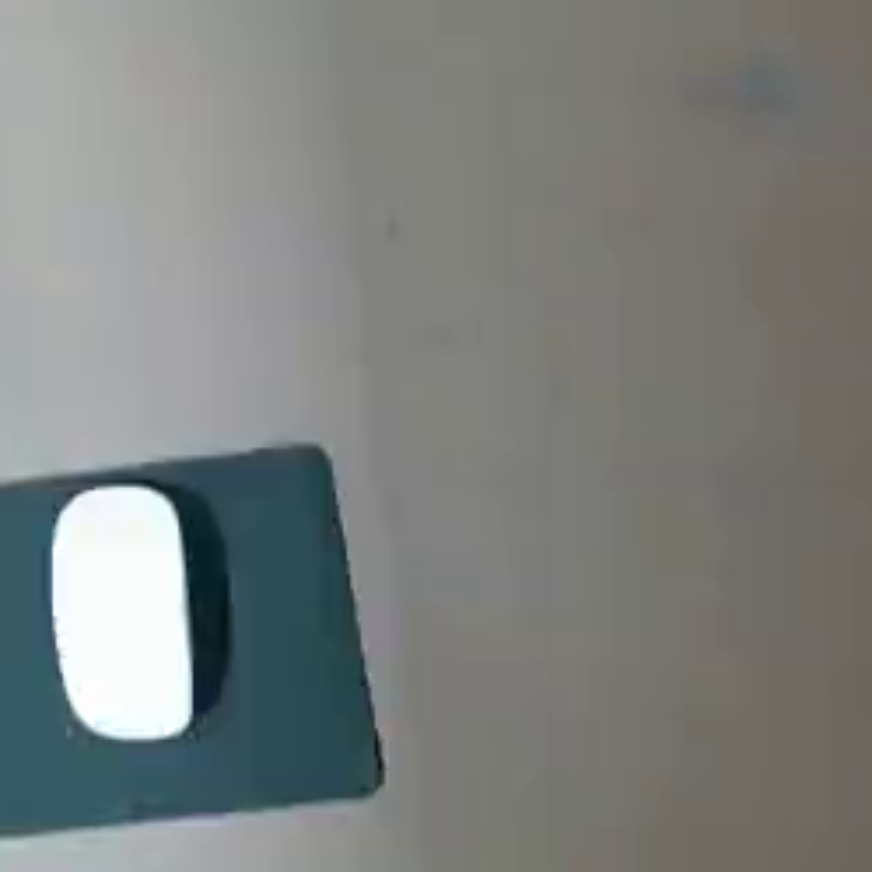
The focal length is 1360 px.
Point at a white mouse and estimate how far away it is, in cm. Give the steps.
Location: (117, 541)
Endpoints: (122, 488), (122, 740)
Apparent size = 740 - 488 = 252 px
Physical size: about 11.3 cm
Distance = focal length * physical size / apparent size = 1360 * 11.3 / 252 = 61.0 cm
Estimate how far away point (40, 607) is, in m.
0.611
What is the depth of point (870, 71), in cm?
56.2
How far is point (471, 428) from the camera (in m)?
0.591
